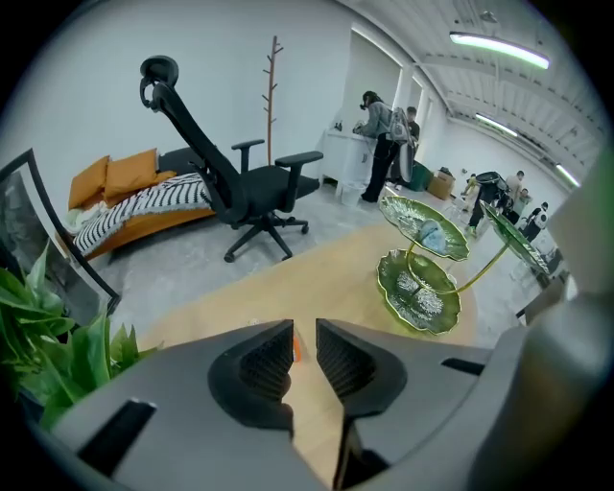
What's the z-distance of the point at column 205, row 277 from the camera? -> Around 79.9 cm.
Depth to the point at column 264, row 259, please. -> Around 95.1 cm.
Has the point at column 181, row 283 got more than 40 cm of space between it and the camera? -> Yes.
